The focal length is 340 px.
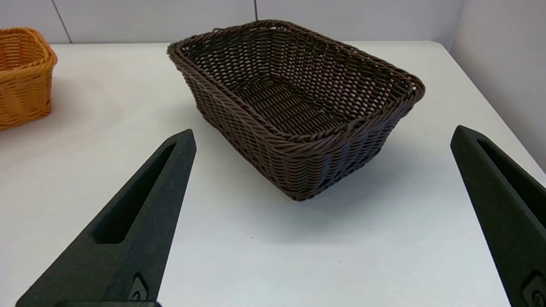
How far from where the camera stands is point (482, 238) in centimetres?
30.9

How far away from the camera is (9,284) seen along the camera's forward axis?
1.008 ft

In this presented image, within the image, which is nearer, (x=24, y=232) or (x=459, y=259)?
(x=459, y=259)

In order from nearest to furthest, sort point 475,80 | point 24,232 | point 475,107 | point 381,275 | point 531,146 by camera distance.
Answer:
point 381,275 < point 24,232 < point 531,146 < point 475,107 < point 475,80

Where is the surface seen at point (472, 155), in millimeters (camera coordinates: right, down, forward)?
(65, 1, 106)

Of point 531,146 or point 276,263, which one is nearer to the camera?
point 276,263

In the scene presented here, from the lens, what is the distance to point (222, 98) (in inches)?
14.07

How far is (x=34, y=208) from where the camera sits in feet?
1.241

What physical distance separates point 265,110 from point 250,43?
0.113m

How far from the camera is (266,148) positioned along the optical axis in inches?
13.27

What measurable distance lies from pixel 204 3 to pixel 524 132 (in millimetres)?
594

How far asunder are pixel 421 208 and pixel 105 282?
0.337 metres

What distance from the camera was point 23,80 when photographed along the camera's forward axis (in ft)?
1.555

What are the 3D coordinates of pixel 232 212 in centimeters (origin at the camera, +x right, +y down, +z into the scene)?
(-4.2, 6.2, 35.8)

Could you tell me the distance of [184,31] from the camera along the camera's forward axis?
0.711m

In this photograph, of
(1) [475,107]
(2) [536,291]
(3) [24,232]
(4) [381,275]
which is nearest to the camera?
(2) [536,291]

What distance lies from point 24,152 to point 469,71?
72.5cm

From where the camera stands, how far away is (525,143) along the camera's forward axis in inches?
17.09

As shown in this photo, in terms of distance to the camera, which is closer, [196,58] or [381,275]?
[381,275]

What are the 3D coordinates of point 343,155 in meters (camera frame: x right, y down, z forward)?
(0.072, 0.002, 0.335)

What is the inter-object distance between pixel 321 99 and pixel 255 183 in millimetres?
174

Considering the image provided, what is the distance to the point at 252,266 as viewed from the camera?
1.001ft

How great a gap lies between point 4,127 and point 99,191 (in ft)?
0.754
